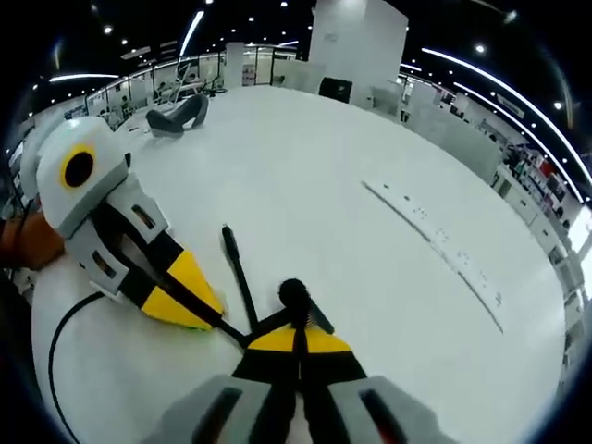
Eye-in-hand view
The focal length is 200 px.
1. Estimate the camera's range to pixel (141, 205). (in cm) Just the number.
10.7
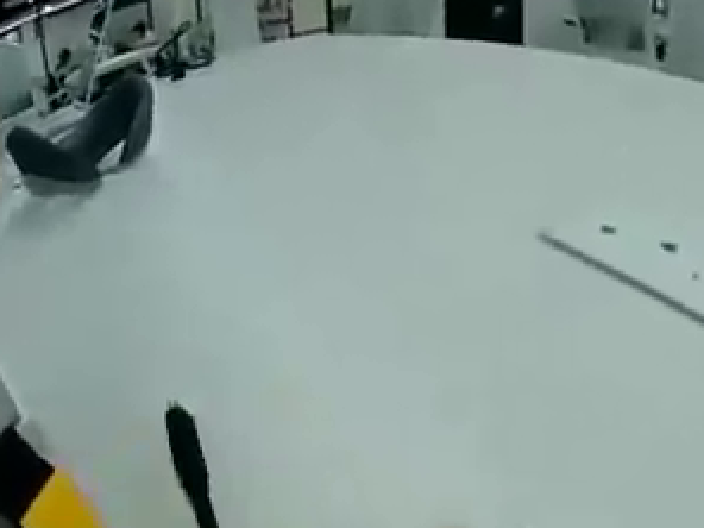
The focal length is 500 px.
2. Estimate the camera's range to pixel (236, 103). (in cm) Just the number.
67.3
